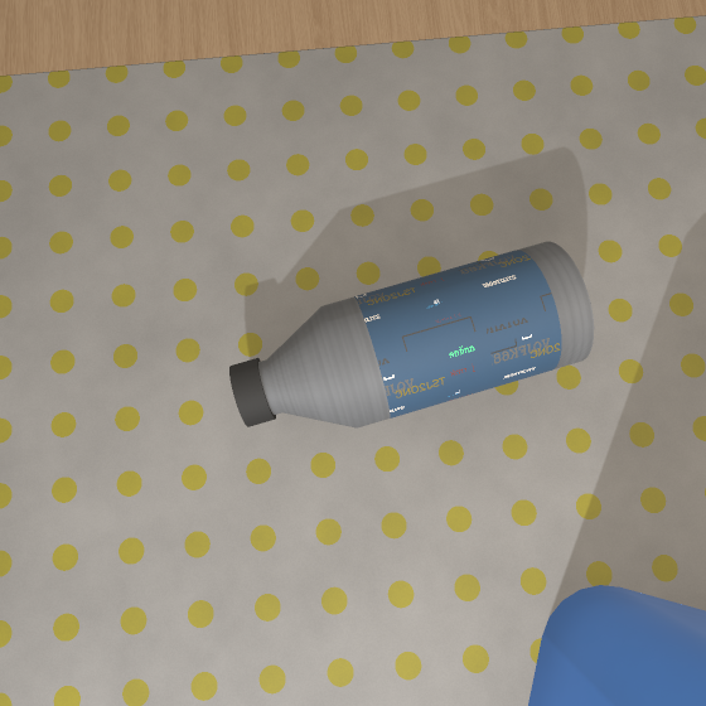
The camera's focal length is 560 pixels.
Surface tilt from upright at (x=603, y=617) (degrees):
0 deg
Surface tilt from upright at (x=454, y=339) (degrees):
78 deg
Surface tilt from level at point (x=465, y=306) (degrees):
11 deg
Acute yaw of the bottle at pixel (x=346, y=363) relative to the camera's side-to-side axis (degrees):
16 deg
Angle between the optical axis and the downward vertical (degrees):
9 deg
